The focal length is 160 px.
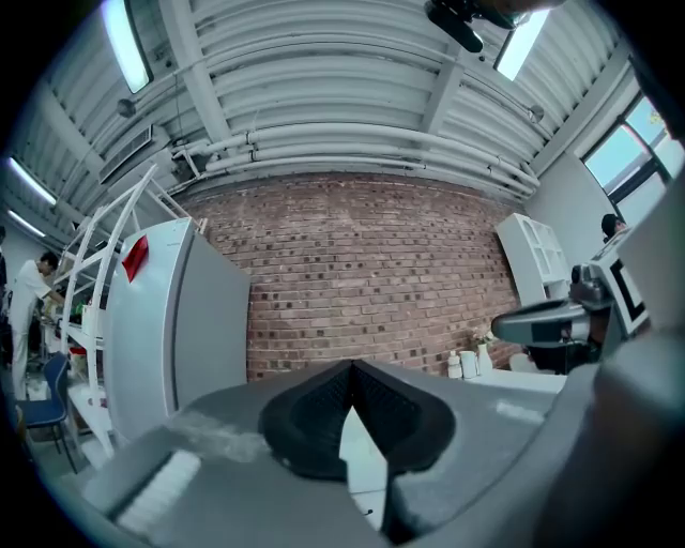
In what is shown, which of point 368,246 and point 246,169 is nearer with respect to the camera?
point 368,246

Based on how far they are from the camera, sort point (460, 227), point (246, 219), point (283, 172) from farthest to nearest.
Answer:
point (283, 172), point (460, 227), point (246, 219)

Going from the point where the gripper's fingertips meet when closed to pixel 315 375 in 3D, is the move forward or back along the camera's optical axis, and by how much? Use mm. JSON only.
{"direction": "back", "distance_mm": 31}

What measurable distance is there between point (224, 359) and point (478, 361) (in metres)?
1.382

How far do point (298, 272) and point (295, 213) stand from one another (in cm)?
49.2

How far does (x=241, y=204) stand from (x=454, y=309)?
1860 mm

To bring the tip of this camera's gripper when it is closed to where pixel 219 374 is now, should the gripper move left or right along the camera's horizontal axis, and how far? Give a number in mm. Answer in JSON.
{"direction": "left", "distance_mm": 533}

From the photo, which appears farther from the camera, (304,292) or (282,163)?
(282,163)

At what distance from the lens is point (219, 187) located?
1.260 metres

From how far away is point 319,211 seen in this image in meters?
1.180

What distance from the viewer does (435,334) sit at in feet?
3.000

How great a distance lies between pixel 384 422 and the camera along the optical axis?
0.068 metres

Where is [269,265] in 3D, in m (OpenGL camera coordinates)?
(-0.511, 0.071, -1.011)

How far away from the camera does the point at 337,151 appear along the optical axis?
43.64 inches

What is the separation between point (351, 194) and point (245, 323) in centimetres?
121.9

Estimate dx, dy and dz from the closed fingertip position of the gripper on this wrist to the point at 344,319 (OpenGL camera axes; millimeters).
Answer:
(-19, -198, -815)

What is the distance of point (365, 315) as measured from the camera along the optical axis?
36.97 inches

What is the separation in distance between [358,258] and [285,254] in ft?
1.612

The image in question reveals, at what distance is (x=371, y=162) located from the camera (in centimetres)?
121.6

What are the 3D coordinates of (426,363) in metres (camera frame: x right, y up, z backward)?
(0.489, -0.529, -0.853)

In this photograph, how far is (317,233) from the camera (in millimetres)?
1109

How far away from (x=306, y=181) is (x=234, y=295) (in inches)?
44.45

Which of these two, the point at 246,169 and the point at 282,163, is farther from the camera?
the point at 246,169

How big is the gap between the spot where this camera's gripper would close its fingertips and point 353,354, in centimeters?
84.6

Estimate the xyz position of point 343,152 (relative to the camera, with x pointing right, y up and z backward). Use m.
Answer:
(-0.025, 1.015, -1.126)

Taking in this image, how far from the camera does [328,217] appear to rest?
3.810 ft

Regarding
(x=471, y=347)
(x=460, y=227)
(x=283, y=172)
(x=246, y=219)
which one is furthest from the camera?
(x=283, y=172)
